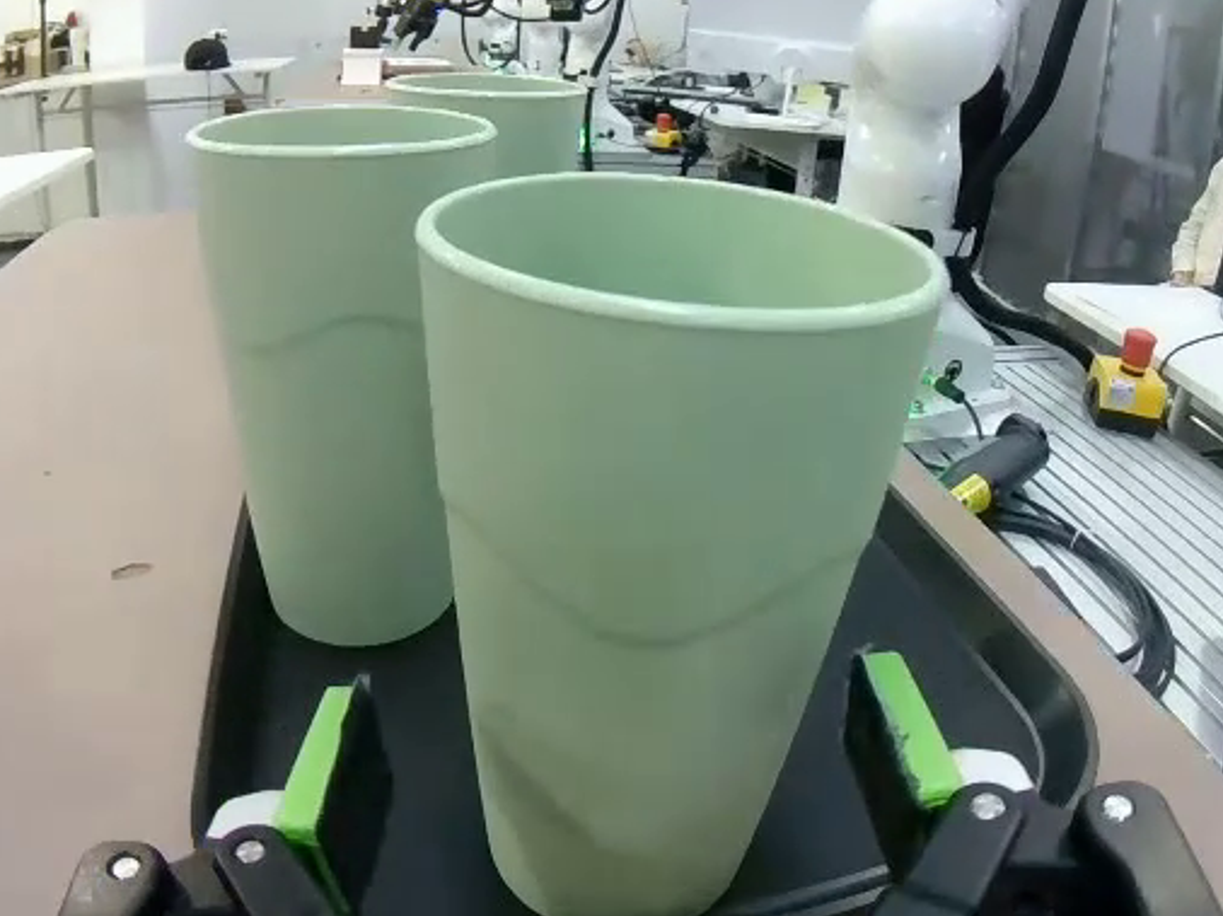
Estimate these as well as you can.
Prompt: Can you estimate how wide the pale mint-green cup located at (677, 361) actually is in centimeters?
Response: 6.8

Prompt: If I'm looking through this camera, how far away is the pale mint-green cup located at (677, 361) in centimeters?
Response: 10.4

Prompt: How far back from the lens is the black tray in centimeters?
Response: 18.1

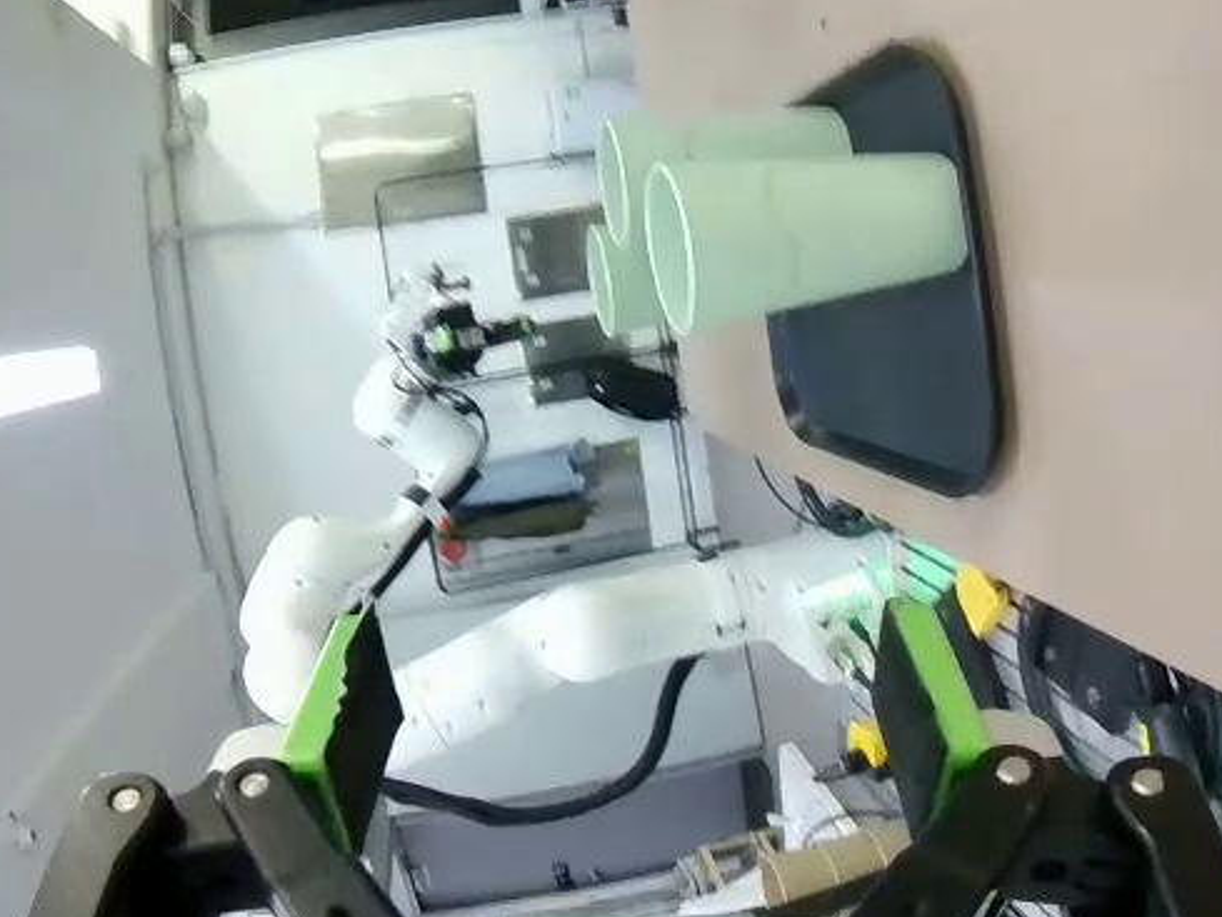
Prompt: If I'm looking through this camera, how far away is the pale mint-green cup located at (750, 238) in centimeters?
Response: 41.5

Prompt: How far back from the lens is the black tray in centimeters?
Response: 58.2

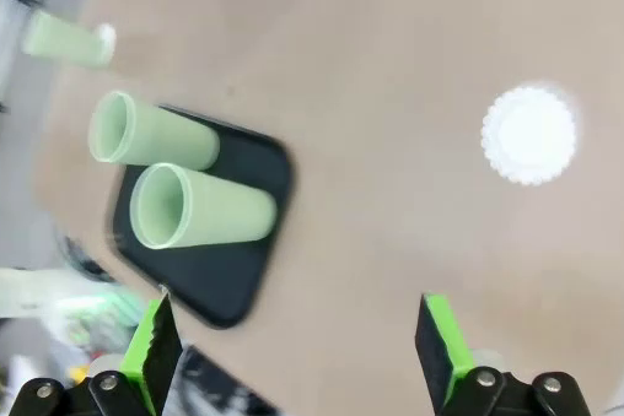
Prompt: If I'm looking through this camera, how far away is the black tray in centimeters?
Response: 59.0

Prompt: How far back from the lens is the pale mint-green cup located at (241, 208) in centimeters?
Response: 49.1

